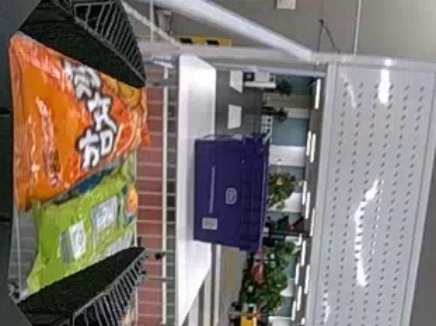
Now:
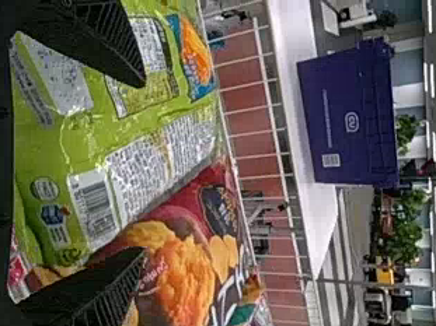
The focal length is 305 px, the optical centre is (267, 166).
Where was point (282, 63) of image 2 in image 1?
[182, 142]
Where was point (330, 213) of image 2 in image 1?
[202, 269]
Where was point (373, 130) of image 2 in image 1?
[246, 206]
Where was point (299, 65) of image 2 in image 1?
[197, 142]
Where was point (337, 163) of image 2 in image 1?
[214, 226]
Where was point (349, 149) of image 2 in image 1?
[226, 217]
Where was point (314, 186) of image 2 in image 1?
[192, 244]
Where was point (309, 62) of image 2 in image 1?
[205, 142]
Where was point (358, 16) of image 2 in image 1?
[261, 80]
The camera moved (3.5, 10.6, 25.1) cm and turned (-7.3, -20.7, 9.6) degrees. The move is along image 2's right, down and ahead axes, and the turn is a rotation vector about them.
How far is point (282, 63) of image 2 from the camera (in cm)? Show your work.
In image 1: (182, 142)
Lens distortion: small
With the camera's turn undone = (182, 142) rotated by (7.3, 20.7, -9.6) degrees = (288, 109)
Parallax in y = 109 − 63 = 46 px
Pixels from centre = 109 − 166 = -57 px
Depth = (focal length × move down − pixels from centre × move ahead) / parallax = (305 × 10.6 − (-57) × 25.1) / 46 = (3233 − (-1430.7)) / 46 = 4663.7 / 46 = 101.4 cm
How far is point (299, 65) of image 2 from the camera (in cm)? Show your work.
In image 1: (197, 142)
Lens distortion: small
With the camera's turn undone = (197, 142) rotated by (7.3, 20.7, -9.6) degrees = (302, 106)
Parallax in y = 106 − 65 = 41 px
Pixels from centre = 106 − 166 = -60 px
Depth = (focal length × move down − pixels from centre × move ahead) / parallax = (305 × 10.6 − (-60) × 25.1) / 41 = (3233 − (-1506)) / 41 = 4739 / 41 = 115.6 cm
